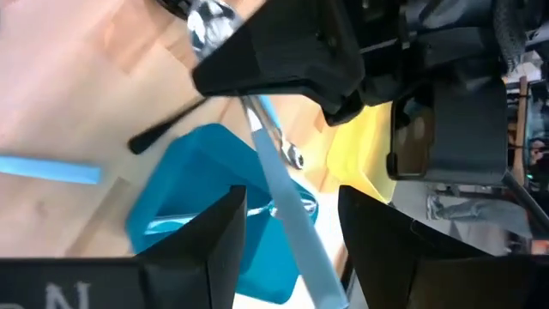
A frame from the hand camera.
To centre the light blue handle @ (50, 170) in a zoomed-in view, which direction should the image itself be dragged, right or left?
right
If the light blue handle @ (50, 170) and the dark spoon @ (146, 138) swapped places, would the light blue handle @ (50, 170) end up farther left in the picture?
no
Would turning the camera right swing it away from or toward the dark spoon @ (146, 138)?
away from
